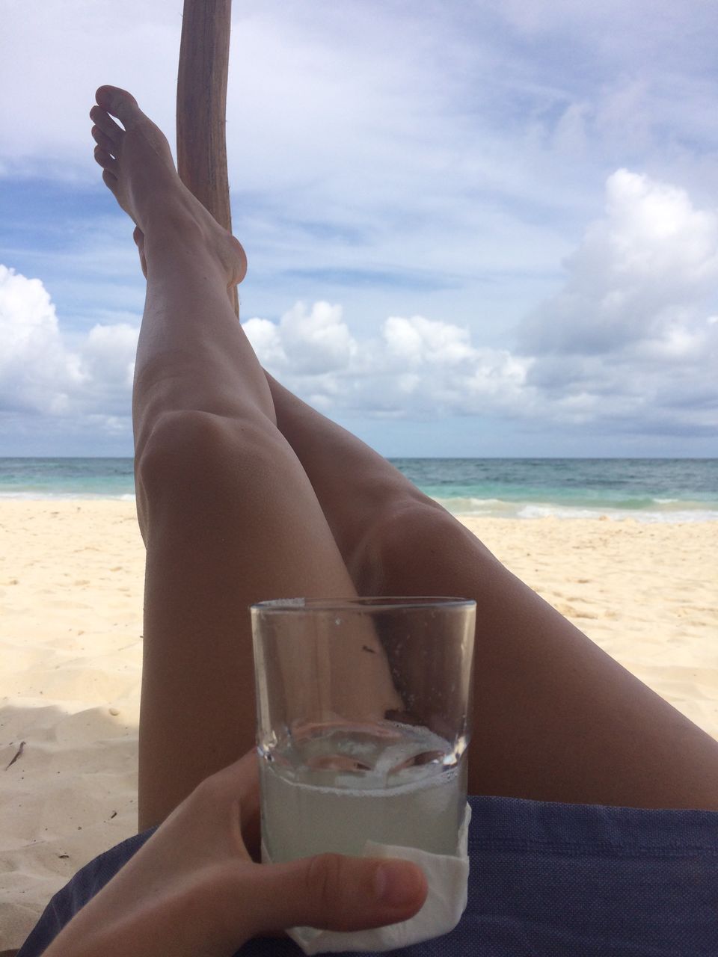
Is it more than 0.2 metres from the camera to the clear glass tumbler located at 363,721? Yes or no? yes
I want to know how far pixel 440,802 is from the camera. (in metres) 0.367 metres
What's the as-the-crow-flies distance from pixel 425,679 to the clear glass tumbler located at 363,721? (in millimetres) 24 millimetres
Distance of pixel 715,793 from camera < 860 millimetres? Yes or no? yes
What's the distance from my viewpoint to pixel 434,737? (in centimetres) 37.4 centimetres
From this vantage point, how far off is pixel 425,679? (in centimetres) 36.9 centimetres
